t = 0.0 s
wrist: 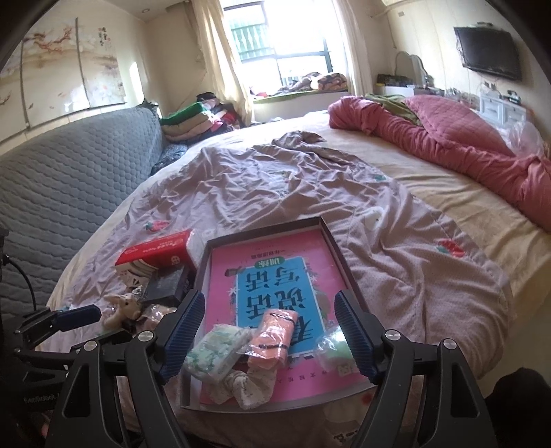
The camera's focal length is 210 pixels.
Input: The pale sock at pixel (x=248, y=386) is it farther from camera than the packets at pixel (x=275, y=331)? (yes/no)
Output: no
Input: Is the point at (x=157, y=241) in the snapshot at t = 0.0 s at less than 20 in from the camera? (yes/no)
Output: yes
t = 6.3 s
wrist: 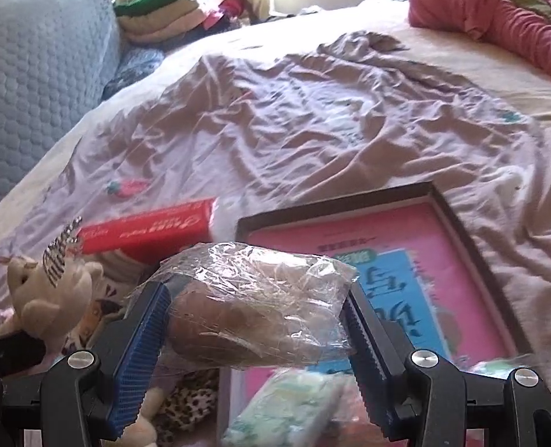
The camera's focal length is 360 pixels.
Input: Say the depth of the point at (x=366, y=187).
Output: 17.0 in
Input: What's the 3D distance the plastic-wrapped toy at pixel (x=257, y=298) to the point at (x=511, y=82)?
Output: 30.1 in
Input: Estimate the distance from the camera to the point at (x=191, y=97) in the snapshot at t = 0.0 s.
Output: 87.6 in
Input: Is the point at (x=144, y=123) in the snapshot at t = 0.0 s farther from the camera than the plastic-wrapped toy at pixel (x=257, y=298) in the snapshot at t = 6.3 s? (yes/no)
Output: yes
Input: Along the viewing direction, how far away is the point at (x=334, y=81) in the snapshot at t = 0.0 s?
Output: 91.1 in
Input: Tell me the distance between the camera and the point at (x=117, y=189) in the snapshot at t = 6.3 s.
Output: 22.9 in
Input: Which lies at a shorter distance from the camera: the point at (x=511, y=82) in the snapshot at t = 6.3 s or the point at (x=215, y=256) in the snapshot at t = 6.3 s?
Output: the point at (x=215, y=256) in the snapshot at t = 6.3 s
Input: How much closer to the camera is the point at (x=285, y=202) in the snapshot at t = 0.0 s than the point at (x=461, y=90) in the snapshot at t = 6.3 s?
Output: 4.7 in
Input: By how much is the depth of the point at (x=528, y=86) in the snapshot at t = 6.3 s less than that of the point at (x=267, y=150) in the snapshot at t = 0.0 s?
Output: 11.3 in
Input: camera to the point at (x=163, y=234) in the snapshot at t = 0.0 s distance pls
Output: 21.2 in
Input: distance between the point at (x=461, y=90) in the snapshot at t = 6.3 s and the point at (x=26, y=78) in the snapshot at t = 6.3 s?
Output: 47.1 in
